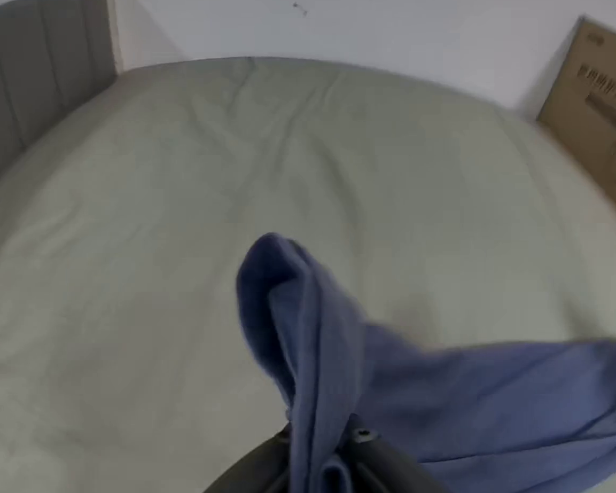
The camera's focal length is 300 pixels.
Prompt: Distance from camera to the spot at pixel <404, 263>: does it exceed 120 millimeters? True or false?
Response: true

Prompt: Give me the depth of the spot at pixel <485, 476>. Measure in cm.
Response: Somewhere near 14.8 centimeters.

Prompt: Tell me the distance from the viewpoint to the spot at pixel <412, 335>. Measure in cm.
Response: Depth: 24.1 centimeters.

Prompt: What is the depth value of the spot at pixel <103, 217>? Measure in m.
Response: Somewhere near 0.298 meters.

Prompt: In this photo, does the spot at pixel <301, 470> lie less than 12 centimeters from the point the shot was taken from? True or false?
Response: true

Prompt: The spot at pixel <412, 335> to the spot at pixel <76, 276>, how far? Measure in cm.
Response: Around 32.2 centimeters.

